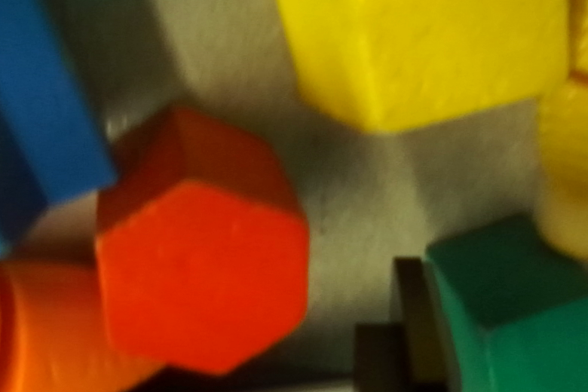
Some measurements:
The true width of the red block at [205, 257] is 1.4 inches.
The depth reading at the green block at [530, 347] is 6.6 inches.
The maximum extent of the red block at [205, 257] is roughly 2.0 inches.
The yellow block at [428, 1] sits 5.3 inches from the camera.
